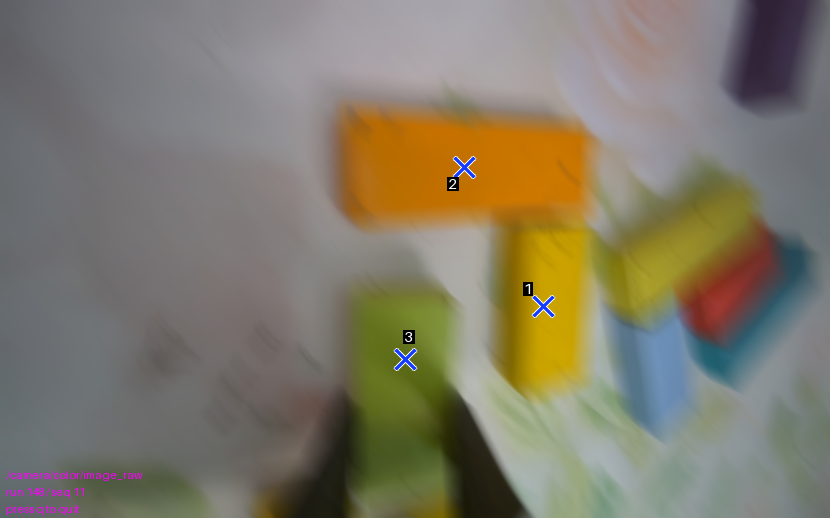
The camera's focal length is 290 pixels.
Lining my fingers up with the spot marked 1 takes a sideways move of 0.050 metres right.
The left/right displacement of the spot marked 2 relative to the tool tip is 0.017 metres right.
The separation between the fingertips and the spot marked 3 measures 0.023 metres.
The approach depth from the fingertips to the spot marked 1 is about 0.023 metres.
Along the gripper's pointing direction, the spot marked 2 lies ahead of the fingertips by 0.026 metres.
